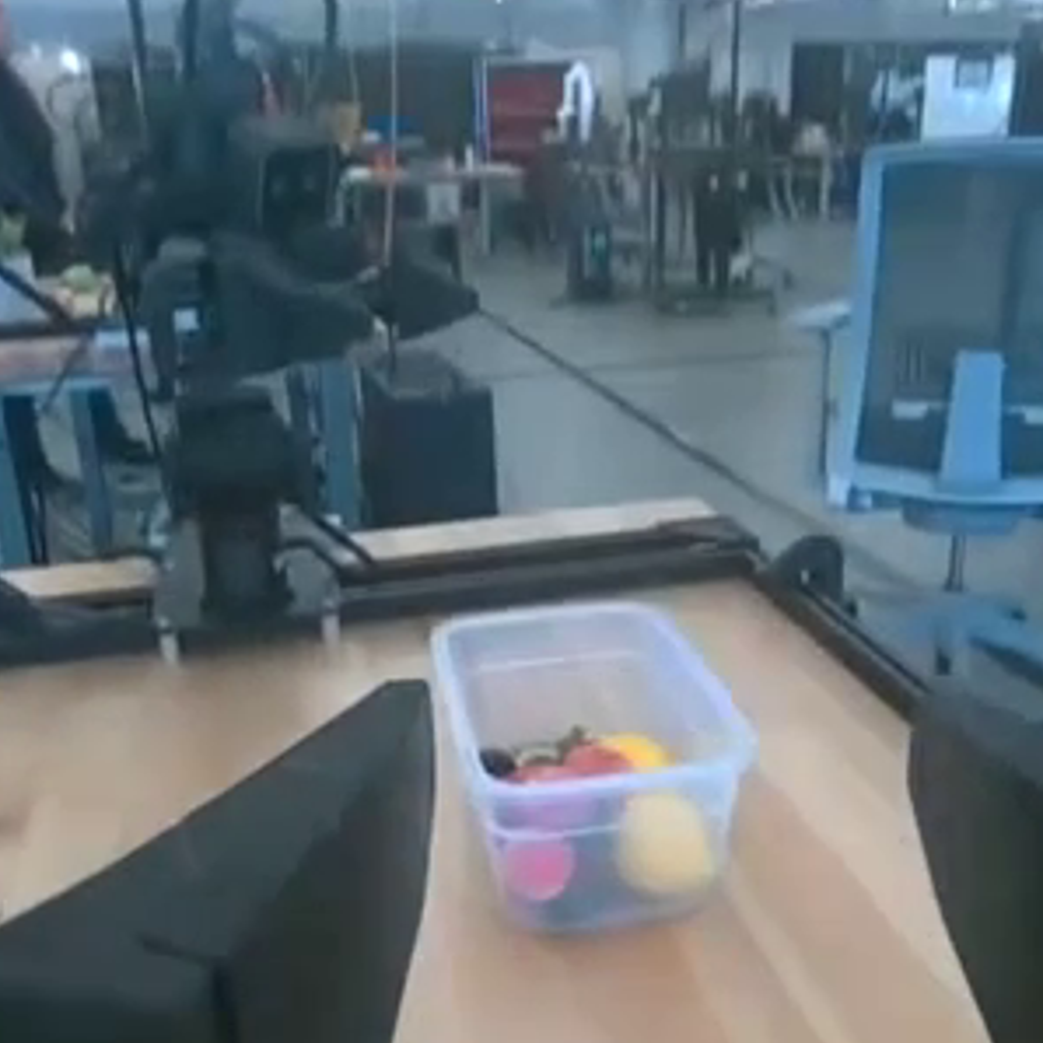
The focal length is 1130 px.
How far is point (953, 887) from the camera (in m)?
0.099
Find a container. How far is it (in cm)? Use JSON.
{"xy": [607, 747], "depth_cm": 55.3}
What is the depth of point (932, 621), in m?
2.727
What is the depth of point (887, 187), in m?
2.206
